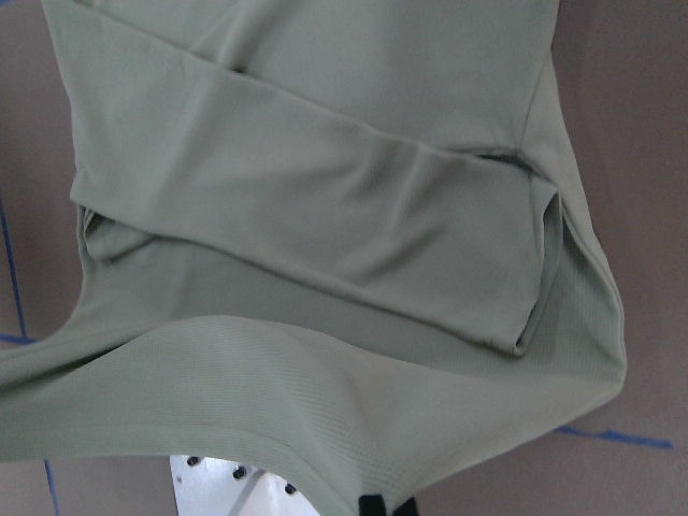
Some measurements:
Subtracting the depth of the spot at pixel column 320, row 19 from that of the spot at pixel column 214, row 258 gives 8.6 centimetres.
The extra depth of the spot at pixel column 101, row 84 over the spot at pixel column 391, row 157 is 12.5 centimetres.
The real-world distance between the spot at pixel column 631, row 332 and the spot at pixel column 320, row 19 is approximately 29.9 centimetres.
When the spot at pixel column 88, row 147 and the spot at pixel column 631, row 332 are compared by camera distance, the farther is the spot at pixel column 88, row 147.
